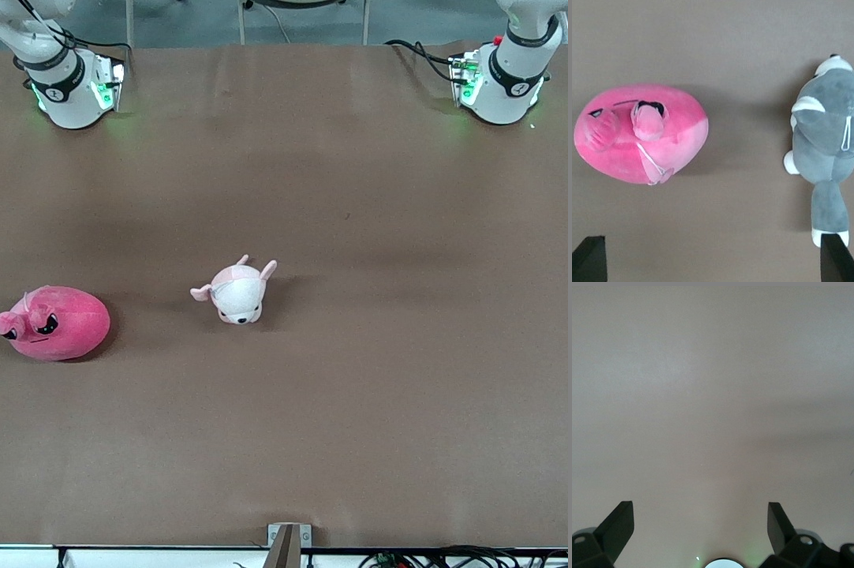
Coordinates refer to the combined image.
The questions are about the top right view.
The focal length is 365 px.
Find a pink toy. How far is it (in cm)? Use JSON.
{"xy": [643, 134], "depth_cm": 42.3}
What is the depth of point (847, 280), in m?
0.11
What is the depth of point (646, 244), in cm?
63.4
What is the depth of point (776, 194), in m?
0.62
